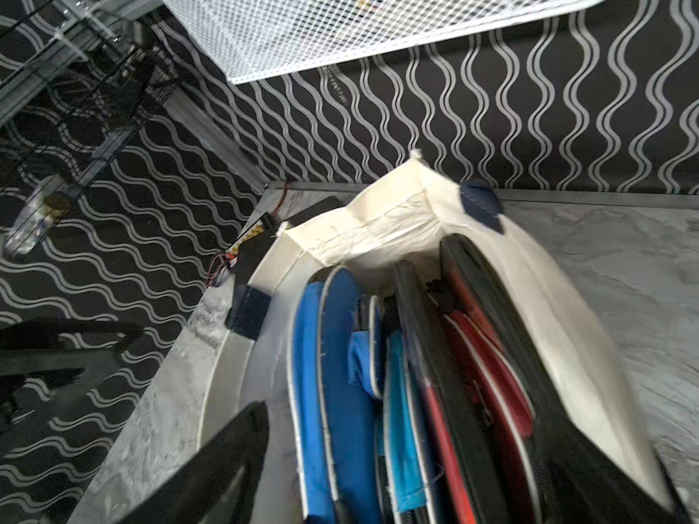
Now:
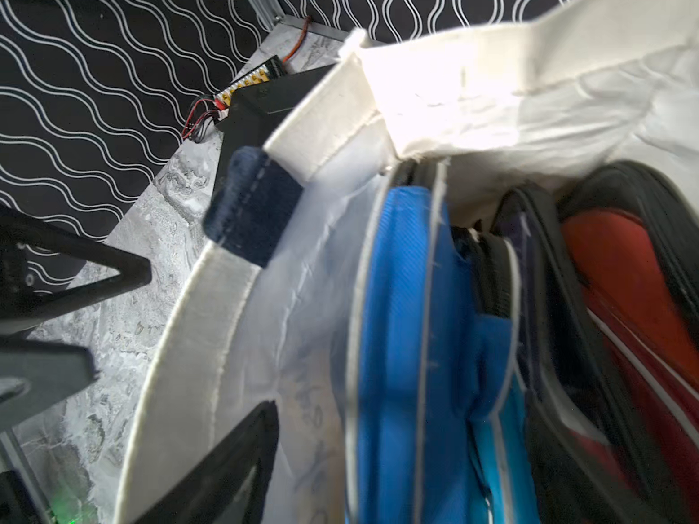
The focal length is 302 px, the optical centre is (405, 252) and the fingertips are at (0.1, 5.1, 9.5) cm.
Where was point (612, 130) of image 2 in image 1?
[429, 224]
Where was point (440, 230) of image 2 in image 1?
[326, 298]
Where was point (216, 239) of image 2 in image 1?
[231, 328]
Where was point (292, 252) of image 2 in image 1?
[272, 331]
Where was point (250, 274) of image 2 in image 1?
[249, 345]
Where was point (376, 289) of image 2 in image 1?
[300, 334]
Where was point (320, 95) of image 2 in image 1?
[270, 254]
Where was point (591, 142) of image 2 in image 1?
[425, 231]
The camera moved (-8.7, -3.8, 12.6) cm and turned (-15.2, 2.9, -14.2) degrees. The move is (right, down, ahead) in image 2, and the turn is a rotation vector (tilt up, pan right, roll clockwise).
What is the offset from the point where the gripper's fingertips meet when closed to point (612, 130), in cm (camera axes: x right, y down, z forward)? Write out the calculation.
In image 1: (429, 224)
Lens distortion: small
With the camera's turn undone = (429, 224) rotated by (15.2, -2.9, 14.2) degrees = (431, 146)
Disparity in x = 431 - 612 = -181 px
Pixels from centre = 431 - 405 = 26 px
Depth = (focal length * move right - pixels from centre * move ahead) / disparity = (302 * (-8.7) - 26 * 12.6) / (-181) = (-2627.4 - 327.6) / (-181) = -2955 / (-181) = 16.3 cm
Right of the camera: about 11.2 cm
Down from the camera: about -6.2 cm
From the fingertips = (right, down, depth) - fingertips = (11.2, -6.2, 16.3) - (0.1, 5.1, 9.5) = (11.1, -11.3, 6.8) cm
Between the fingers? no
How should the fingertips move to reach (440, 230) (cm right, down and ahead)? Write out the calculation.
In image 1: (326, 298)
Lens distortion: small
With the camera's turn undone = (326, 298) rotated by (15.2, -2.9, 14.2) degrees = (310, 195)
Disparity in x = 310 - 440 = -130 px
Pixels from centre = 310 - 405 = -95 px
Depth = (focal length * move right - pixels from centre * move ahead) / disparity = (302 * (-8.7) - (-95) * 12.6) / (-130) = (-2627.4 - (-1197)) / (-130) = -1430.4 / (-130) = 11.0 cm
Right of the camera = (x - centre x) * depth / focal length = (440 - 405) * 11.0 / 302 = 1.3 cm
Down from the camera = (y - centre y) * depth / focal length = (230 - 252) * 11.0 / 302 = -0.8 cm
From the fingertips = (right, down, depth) - fingertips = (1.3, -0.8, 11.0) - (0.1, 5.1, 9.5) = (1.2, -5.9, 1.5) cm
Between the fingers? no
